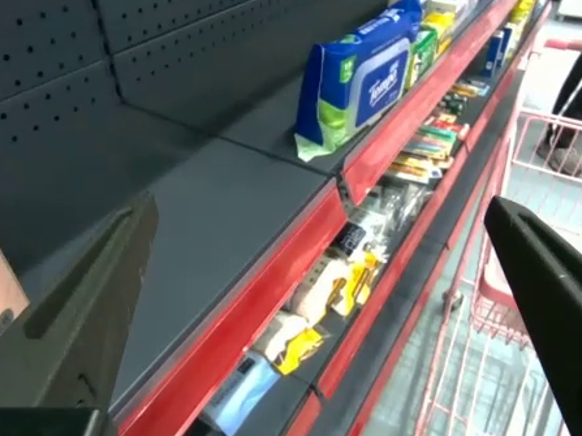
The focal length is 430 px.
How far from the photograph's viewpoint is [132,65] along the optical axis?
553mm

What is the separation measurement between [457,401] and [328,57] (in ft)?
3.674

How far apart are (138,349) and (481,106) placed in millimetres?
1360

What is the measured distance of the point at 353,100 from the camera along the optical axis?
1.338 feet

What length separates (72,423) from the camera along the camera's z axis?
0.208 feet

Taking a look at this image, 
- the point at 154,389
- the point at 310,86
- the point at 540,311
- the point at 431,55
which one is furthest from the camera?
the point at 431,55

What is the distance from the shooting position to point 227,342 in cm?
30.3

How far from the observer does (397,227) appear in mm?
957

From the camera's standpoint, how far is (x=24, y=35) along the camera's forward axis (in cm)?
44.1

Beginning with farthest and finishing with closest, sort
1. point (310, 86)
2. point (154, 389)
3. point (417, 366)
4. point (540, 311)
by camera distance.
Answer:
1. point (417, 366)
2. point (310, 86)
3. point (154, 389)
4. point (540, 311)

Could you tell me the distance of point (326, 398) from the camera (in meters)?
0.715

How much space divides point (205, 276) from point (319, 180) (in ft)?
0.501

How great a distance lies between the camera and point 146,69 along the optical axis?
1.880 ft

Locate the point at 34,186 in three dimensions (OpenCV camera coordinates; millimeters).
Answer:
(-249, -30, 411)

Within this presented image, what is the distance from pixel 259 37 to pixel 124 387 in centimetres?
62.0

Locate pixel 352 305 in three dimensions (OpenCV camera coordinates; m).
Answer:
(0.115, 0.167, 0.810)

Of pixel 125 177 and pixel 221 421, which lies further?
pixel 221 421

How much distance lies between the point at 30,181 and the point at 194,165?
160 millimetres

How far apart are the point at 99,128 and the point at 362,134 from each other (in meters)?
0.302

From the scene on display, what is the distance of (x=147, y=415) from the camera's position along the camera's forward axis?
0.835 ft

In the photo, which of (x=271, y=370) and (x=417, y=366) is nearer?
(x=271, y=370)

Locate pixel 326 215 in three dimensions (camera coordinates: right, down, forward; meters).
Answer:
(0.032, -0.002, 0.398)

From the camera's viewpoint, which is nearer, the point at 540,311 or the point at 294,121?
the point at 540,311
